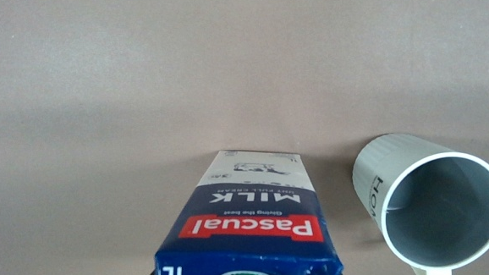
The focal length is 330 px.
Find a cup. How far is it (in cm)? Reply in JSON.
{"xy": [434, 198], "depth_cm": 28.3}
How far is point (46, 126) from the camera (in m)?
0.301
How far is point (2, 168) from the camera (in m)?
0.310
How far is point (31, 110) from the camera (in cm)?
29.8
